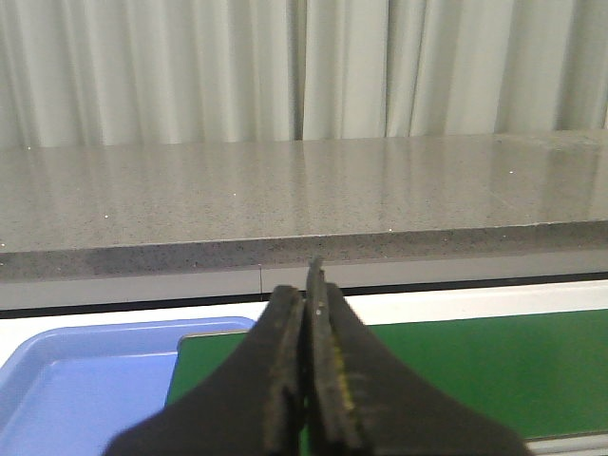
(1) Which of point [508, 302] and point [204, 408] is the camera farther from?
[A] point [204, 408]
[B] point [508, 302]
Solution: B
(2) Looking at this photo, what's the depth of point [42, 431]?
[A] 17 inches
[B] 34 inches
Solution: A
(3) Find the distance between point [512, 123] and point [508, 302].
[A] 53 inches
[B] 33 inches
Solution: B
(4) distance from camera to point [294, 76]?
[A] 99 inches
[B] 47 inches
[C] 208 inches
Solution: B
(5) Please verify whether the lens is less than 27 inches from point [121, 117].
[A] No
[B] Yes
Solution: A
(6) Where along the depth axis is point [279, 377], counting from the camera?
[A] 3 inches
[B] 6 inches
[C] 1 inch
[D] 12 inches
Solution: A
(7) distance camera point [512, 123]
[A] 51 inches
[B] 84 inches
[C] 137 inches
Solution: A
